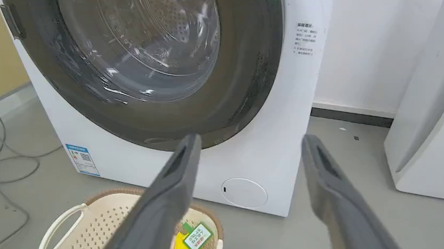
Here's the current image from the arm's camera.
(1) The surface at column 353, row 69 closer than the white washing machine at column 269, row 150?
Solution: No
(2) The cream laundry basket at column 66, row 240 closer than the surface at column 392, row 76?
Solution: Yes
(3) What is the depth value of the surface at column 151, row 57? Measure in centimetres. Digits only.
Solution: 53.2
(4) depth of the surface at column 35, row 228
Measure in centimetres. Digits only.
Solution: 68.7
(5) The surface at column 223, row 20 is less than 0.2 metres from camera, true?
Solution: No
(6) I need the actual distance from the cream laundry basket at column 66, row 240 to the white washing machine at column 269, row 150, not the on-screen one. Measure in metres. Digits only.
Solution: 0.421
